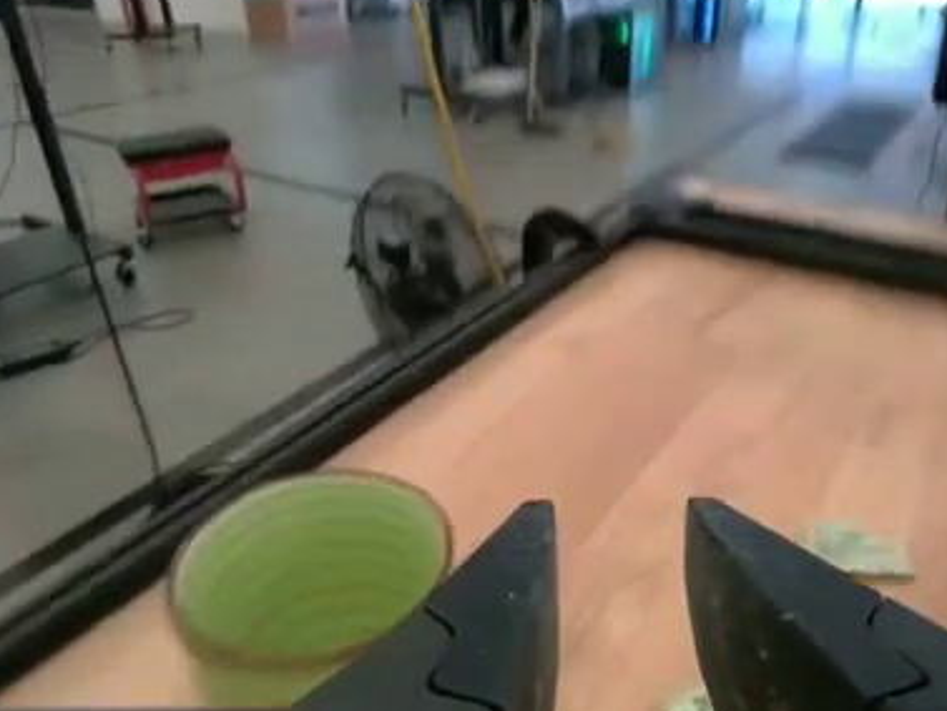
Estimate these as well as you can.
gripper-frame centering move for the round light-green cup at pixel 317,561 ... Left 9 cm, down 10 cm.
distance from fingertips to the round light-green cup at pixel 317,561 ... 20 cm.
